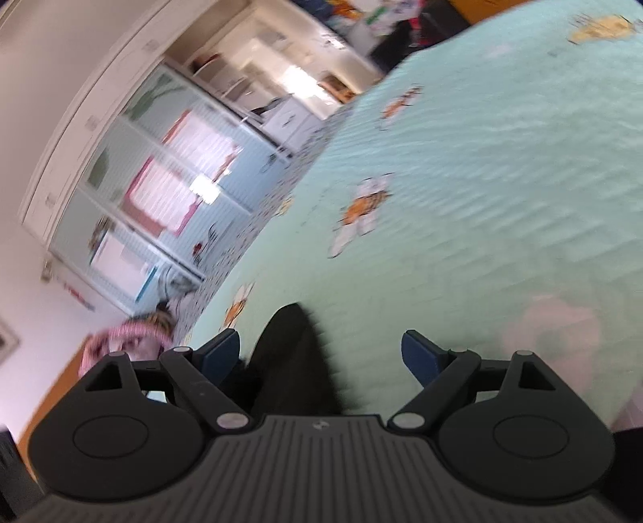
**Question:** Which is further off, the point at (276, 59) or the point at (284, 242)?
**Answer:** The point at (276, 59), by depth.

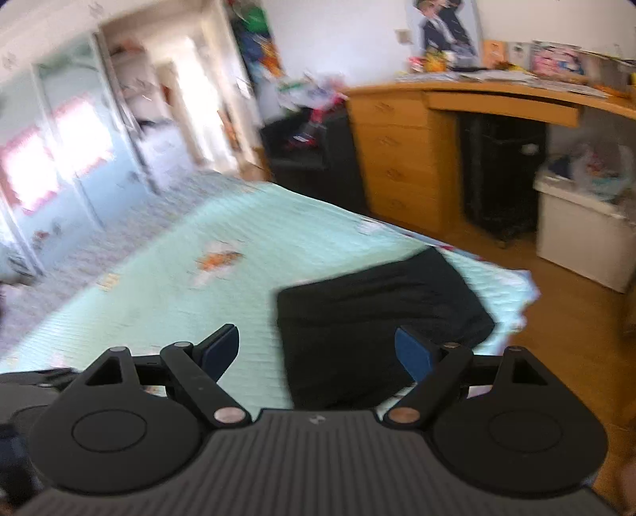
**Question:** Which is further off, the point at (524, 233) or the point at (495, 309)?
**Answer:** The point at (524, 233), by depth.

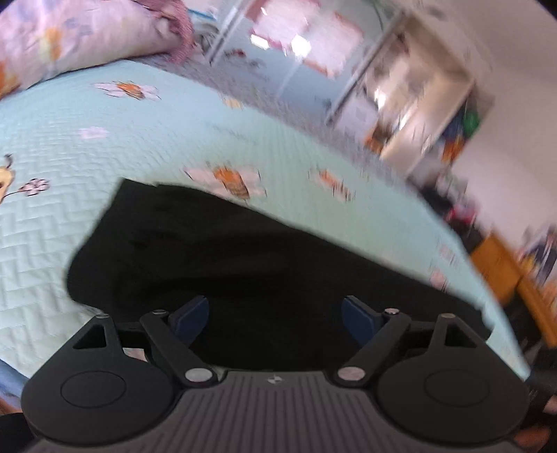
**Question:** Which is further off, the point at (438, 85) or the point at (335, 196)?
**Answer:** The point at (438, 85), by depth.

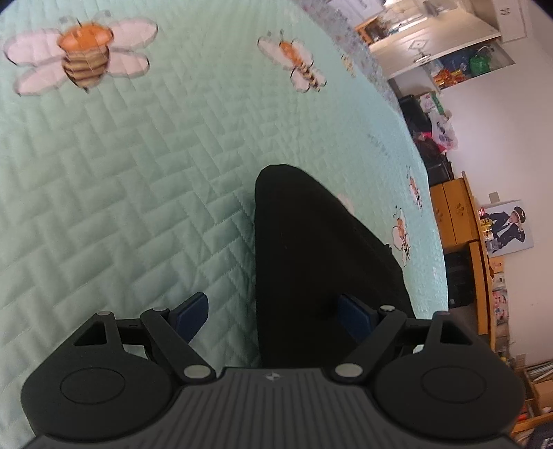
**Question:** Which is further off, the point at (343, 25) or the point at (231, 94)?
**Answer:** The point at (343, 25), by depth.

